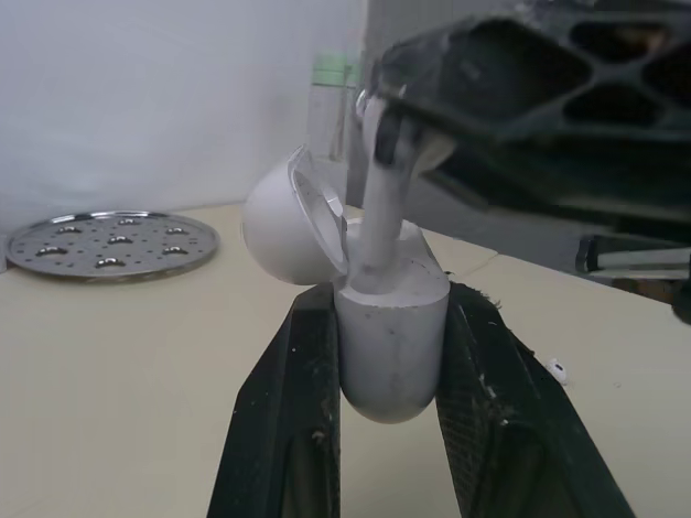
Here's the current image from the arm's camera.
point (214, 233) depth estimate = 520 millimeters
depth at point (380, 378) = 75 millimeters
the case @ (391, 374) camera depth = 74 millimeters
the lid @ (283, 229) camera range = 72 millimeters
